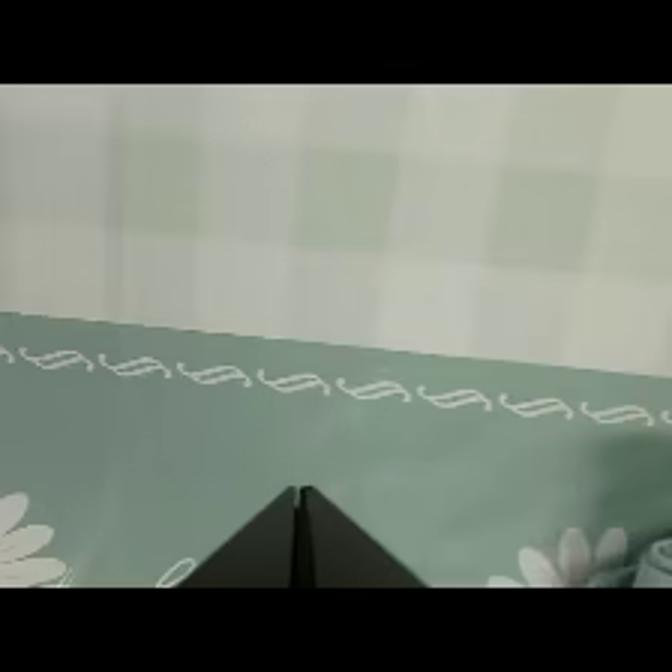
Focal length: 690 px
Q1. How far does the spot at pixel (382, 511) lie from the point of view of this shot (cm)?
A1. Estimated at 33.3 cm.

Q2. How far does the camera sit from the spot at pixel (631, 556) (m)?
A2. Looks like 0.331 m.

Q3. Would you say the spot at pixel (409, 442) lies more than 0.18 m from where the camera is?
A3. Yes.

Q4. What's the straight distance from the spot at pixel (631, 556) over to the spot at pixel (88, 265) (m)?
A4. About 0.289 m apart.

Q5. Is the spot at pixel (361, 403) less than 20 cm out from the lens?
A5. No.

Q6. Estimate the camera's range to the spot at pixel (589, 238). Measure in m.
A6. Roughly 0.293 m from the viewpoint.

